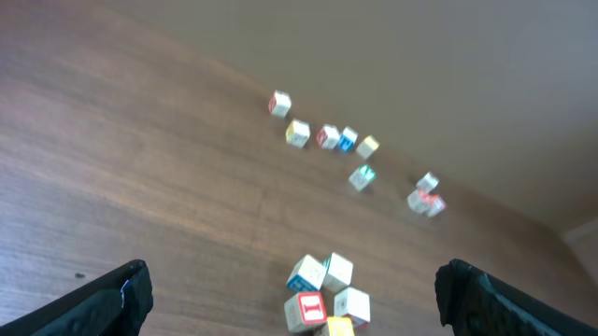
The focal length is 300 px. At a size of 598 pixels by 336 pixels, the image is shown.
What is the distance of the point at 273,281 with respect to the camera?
33.2 cm

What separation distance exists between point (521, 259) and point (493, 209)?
148 mm

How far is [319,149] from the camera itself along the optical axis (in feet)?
1.814

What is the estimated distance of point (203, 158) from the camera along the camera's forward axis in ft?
1.316

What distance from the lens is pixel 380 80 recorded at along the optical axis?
0.607 metres

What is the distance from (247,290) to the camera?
1.020ft

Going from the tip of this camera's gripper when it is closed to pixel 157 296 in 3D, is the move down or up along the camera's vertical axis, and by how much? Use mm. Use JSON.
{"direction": "down", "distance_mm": 79}

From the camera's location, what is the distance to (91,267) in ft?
0.840

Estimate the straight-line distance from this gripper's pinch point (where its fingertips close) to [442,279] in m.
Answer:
0.048

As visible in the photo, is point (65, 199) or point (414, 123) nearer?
point (65, 199)

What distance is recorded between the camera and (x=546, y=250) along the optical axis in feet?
2.505

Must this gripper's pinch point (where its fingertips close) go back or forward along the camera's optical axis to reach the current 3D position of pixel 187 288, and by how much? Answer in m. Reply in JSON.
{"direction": "forward", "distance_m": 0.188}

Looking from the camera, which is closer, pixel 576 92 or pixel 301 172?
pixel 301 172

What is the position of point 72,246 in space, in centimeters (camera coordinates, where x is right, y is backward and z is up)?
(-19.7, -26.0, -6.8)

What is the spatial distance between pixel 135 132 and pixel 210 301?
227 mm

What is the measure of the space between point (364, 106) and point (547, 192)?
58.5 centimetres

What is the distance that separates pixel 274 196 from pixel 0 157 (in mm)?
284

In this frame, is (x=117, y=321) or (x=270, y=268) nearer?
(x=117, y=321)

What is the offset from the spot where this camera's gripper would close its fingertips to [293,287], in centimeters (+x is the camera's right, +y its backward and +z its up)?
(-0.6, -23.7, -9.7)

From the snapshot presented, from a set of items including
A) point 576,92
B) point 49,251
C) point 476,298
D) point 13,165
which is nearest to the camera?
point 476,298

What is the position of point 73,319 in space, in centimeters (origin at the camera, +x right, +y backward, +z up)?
(-4.8, -6.4, -3.2)

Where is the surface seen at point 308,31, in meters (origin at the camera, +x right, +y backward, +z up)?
(0.015, -0.548, 0.249)

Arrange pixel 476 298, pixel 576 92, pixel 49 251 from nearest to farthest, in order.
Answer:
pixel 476 298, pixel 49 251, pixel 576 92

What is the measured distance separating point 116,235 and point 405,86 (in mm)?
558

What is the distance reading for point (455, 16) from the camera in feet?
1.718

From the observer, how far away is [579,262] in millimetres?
824

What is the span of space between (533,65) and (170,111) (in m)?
0.662
